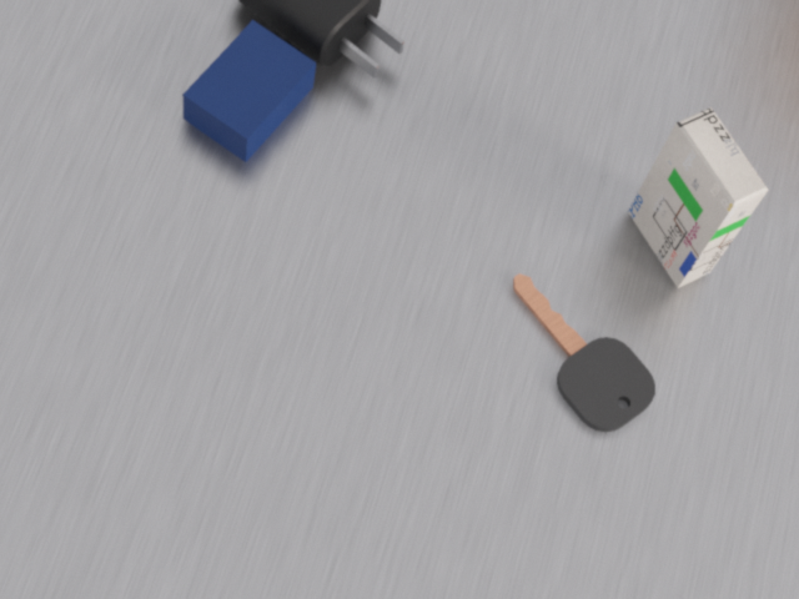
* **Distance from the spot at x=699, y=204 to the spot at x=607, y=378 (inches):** 2.4
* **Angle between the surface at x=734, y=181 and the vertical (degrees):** 90
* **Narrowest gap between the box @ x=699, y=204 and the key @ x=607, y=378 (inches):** 1.1
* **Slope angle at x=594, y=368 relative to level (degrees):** 0
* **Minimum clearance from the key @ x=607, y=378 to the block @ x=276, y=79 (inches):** 3.6
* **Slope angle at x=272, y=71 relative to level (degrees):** 0
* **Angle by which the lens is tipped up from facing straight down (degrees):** 25
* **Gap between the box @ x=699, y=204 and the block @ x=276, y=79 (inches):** 4.3
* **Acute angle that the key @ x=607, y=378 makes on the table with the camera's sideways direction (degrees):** 53
